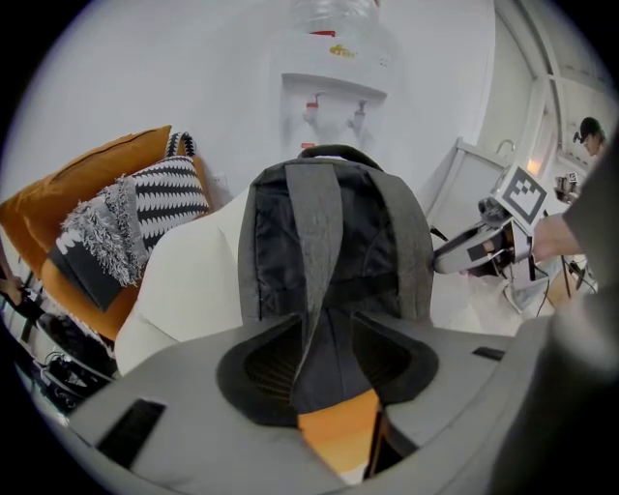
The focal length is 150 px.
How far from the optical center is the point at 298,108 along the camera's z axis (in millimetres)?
244

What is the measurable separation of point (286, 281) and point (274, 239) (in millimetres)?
66

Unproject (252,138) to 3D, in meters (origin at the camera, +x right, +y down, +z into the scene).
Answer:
(-0.262, -0.425, 0.488)

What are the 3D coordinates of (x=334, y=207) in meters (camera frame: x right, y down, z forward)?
(0.016, -0.036, 0.142)

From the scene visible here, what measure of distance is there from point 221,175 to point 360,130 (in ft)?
1.956

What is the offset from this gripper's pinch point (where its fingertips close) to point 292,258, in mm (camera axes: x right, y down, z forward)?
(-45, -31, 103)

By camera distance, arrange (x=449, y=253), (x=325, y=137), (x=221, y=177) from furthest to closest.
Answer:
1. (x=221, y=177)
2. (x=325, y=137)
3. (x=449, y=253)

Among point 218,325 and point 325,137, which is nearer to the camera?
point 218,325

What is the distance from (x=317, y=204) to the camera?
0.449 ft

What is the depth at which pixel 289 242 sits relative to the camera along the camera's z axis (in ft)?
0.691

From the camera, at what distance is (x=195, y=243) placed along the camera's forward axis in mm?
219

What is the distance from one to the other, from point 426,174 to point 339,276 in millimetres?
894

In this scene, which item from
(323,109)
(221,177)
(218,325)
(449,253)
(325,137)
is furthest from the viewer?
(221,177)

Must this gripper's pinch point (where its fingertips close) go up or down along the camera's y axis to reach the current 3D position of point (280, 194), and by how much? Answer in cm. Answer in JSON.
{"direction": "up", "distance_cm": 11.9}

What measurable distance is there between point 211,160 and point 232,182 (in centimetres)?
13.6

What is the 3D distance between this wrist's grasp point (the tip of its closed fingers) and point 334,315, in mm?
132

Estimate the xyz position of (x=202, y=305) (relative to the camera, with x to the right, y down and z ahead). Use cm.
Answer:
(-19.9, 10.9, 20.2)

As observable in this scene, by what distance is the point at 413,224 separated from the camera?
0.198 metres

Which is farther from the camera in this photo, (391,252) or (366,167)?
(391,252)

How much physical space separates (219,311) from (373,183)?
0.327m

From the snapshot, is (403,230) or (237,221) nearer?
(403,230)

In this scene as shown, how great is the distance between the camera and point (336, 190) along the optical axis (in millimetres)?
145

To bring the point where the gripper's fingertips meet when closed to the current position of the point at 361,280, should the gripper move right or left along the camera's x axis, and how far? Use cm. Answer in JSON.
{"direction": "right", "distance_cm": 7.3}

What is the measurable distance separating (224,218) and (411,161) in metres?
0.880

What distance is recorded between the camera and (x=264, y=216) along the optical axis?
0.188m

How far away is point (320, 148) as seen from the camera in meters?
0.180

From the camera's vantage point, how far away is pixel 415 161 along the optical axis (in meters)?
0.647
